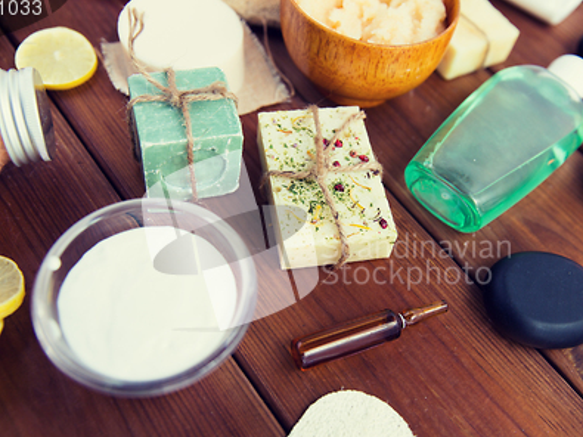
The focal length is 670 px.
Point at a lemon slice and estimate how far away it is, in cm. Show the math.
Location: (58, 56)
Edges: (18, 47), (95, 65)
Size in pixels = √((95 - 18)² + (65 - 47)²) = 79 px
Real size ≈ 4.8 cm
Depth = focal length × real size / size in pixels = 670 × 4.8 / 79 = 40.7 cm
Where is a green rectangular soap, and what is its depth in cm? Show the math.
Location: (174, 140)
Edges: (158, 73), (211, 195)
Size in pixels = √((211 - 158)² + (195 - 73)²) = 133 px
Real size ≈ 7.1 cm
Depth = focal length × real size / size in pixels = 670 × 7.1 / 133 = 35.8 cm
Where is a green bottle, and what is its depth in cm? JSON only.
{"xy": [502, 142], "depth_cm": 40.2}
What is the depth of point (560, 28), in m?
0.51
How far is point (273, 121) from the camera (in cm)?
39.3
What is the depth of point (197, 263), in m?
0.34
